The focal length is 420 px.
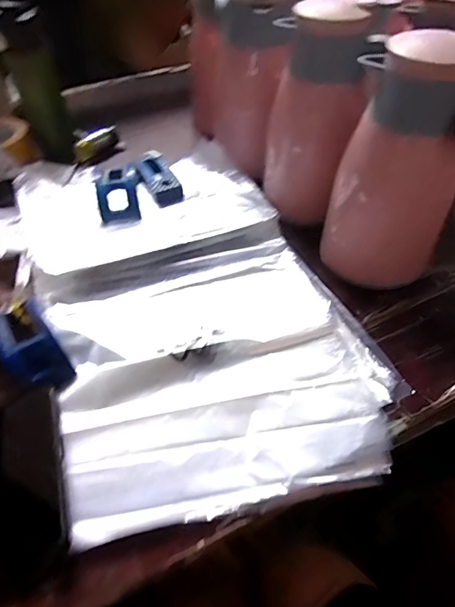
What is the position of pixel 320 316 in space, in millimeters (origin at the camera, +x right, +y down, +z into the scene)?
(110, 17, 488)

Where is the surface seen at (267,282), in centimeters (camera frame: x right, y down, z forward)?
(5.2, -2.6, 53.6)

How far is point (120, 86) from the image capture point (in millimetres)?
980

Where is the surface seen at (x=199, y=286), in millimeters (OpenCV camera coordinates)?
(-35, -21, 537)

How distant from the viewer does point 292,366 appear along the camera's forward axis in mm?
446

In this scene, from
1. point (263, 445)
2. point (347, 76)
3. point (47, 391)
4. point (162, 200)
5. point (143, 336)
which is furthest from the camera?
point (162, 200)

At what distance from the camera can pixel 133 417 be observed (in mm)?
408

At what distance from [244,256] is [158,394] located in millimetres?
234

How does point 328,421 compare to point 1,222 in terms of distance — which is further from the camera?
point 1,222

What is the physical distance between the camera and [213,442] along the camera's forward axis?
0.396m

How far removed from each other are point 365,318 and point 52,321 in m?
0.376

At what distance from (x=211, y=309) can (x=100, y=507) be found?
9.73 inches

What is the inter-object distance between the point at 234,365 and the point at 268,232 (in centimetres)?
23.0

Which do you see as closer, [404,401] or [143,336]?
[404,401]

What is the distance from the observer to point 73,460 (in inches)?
15.15

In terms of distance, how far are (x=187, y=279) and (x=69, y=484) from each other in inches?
10.94

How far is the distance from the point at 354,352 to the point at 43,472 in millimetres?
359

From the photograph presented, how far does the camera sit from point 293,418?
0.410m

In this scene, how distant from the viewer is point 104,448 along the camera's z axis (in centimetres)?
38.7

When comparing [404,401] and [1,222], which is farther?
[1,222]

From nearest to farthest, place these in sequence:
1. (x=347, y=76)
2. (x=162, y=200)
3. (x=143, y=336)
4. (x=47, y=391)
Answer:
(x=47, y=391) < (x=143, y=336) < (x=347, y=76) < (x=162, y=200)

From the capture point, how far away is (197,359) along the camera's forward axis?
0.446m

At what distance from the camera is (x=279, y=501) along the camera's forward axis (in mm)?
357
